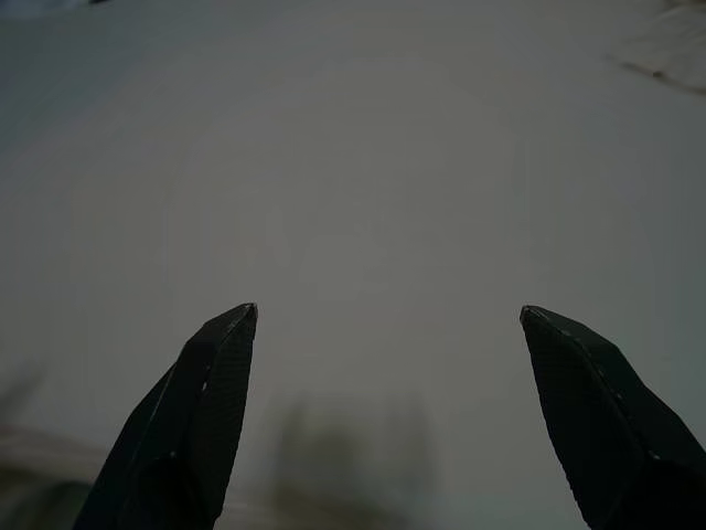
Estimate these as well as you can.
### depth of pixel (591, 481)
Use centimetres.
7.7 cm

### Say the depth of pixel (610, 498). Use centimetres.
7.2 cm

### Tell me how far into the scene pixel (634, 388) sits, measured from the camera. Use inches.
2.9 in

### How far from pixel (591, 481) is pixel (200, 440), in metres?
0.067 m

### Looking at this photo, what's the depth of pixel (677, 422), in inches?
2.7 in

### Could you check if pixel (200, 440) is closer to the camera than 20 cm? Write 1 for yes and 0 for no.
1

